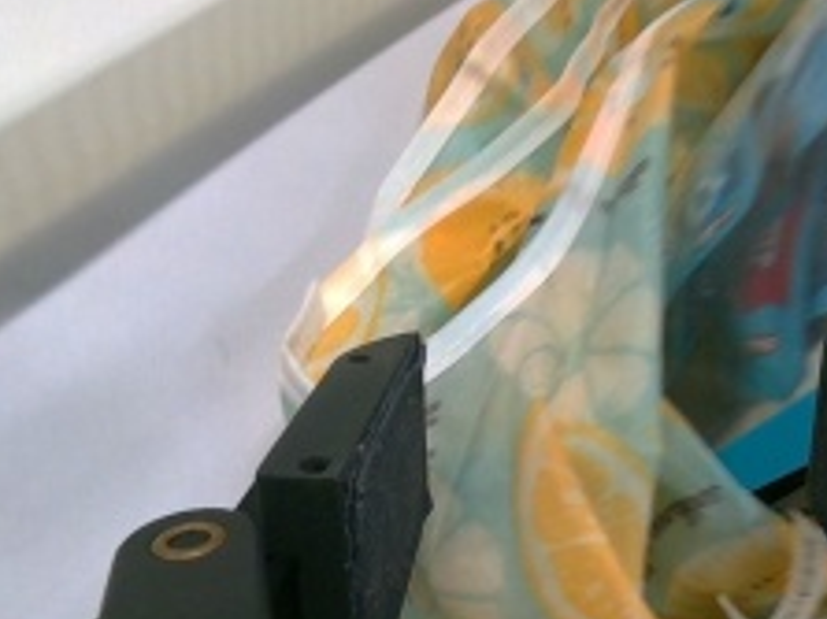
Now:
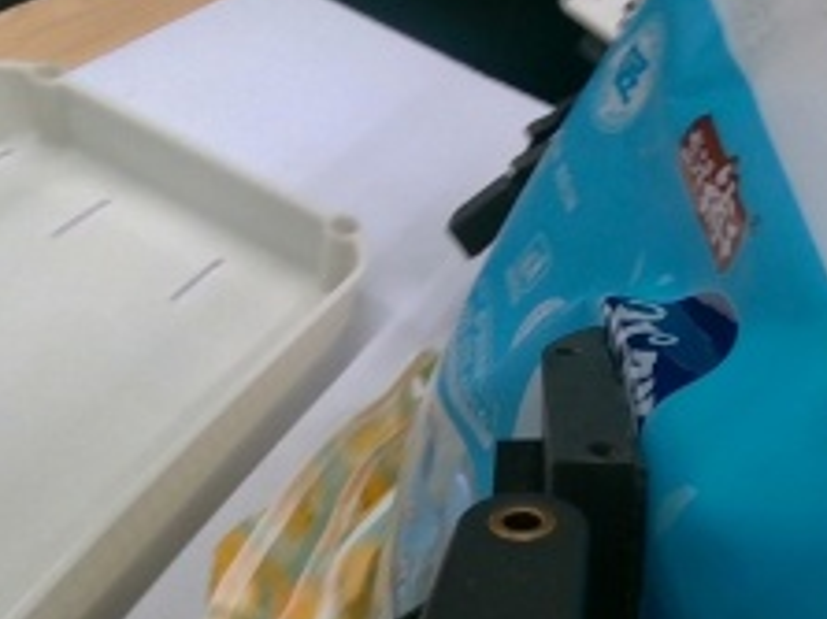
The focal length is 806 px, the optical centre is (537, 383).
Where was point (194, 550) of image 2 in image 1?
[411, 44]
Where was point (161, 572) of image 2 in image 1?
[374, 54]
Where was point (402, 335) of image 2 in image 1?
out of view
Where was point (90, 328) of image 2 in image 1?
out of view
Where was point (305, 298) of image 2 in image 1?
out of view
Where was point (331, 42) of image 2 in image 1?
out of view
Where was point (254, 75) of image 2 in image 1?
out of view
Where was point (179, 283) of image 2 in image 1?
out of view
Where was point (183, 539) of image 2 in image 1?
[398, 31]
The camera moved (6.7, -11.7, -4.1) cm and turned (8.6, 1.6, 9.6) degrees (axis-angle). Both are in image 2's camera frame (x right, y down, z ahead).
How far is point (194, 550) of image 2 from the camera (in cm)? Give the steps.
In image 1: (411, 44)
Lens distortion: small
With the camera's turn undone = (411, 44) rotated by (-8.6, -1.6, -9.6) degrees = (352, 203)
Shift in y = 203 - 550 = -347 px
Pixels from centre = 203 - 383 = -180 px
Depth = (focal length * move down - pixels from centre * move ahead) / shift = (806 * (-11.7) - (-180) * (-4.1)) / (-347) = (-9430.2 - 738) / (-347) = -10168.2 / (-347) = 29.3 cm
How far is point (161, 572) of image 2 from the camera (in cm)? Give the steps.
In image 1: (374, 54)
Lens distortion: small
With the camera's turn undone = (374, 54) rotated by (-8.6, -1.6, -9.6) degrees = (318, 217)
Shift in y = 217 - 572 = -355 px
Pixels from centre = 217 - 383 = -166 px
Depth = (focal length * move down - pixels from centre * move ahead) / shift = (806 * (-11.7) - (-166) * (-4.1)) / (-355) = (-9430.2 - 680.6) / (-355) = -10110.8 / (-355) = 28.5 cm
